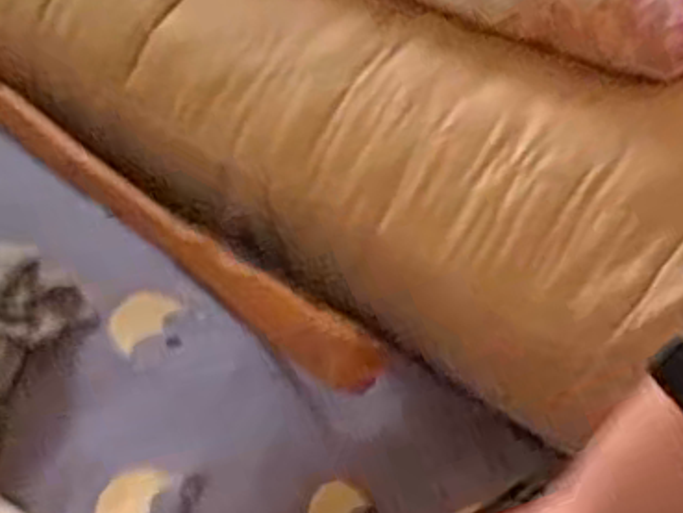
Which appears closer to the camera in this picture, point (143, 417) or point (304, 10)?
point (143, 417)

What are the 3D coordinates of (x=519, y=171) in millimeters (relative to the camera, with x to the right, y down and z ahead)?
(101, -48, 640)

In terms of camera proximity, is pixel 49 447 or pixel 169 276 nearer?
pixel 49 447

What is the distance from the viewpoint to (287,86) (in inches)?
27.12

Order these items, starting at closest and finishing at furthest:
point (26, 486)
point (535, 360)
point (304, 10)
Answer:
point (26, 486) → point (535, 360) → point (304, 10)

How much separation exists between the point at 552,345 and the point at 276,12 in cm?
26.5

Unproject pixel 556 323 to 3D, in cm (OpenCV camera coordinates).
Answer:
(12.0, 3.7, 62.6)

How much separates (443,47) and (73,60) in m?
0.24

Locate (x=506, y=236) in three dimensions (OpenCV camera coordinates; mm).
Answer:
(93, -11, 634)

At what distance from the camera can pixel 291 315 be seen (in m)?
0.64

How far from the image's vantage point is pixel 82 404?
1.943ft

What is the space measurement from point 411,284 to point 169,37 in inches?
8.96

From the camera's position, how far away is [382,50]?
68.1 centimetres

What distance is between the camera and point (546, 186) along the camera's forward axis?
63.5 centimetres

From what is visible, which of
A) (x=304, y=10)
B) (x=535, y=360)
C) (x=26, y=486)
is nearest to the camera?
(x=26, y=486)

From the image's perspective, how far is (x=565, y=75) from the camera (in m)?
0.68

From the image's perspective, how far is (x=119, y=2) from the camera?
0.74 meters

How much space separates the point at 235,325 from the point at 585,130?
0.755ft

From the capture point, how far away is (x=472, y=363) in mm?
636

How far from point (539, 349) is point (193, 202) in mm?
227

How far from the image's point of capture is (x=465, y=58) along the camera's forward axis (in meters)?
0.68

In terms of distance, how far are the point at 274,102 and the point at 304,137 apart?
3.2 cm
